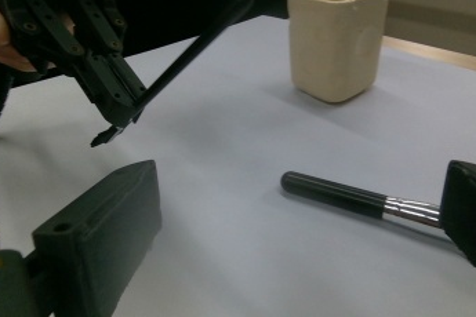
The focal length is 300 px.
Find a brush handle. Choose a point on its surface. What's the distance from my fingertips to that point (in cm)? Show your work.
Where the fingertips would meet: at (296, 168), depth ≈ 11.2 cm
Brush handle: at (333, 193), depth ≈ 21.7 cm
Ahead = object depth - fingertip depth = 21.7 - 11.2 = 10.5 cm
Right of the fingertips ≈ 3.5 cm
Down from the fingertips ≈ 2.4 cm
Distance = √(ahead² + right² + down²) = √(10.5² + 3.5² + 2.4²) = 11.3 cm
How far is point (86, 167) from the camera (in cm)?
28.2
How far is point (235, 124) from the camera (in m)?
0.319
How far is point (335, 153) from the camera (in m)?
0.271
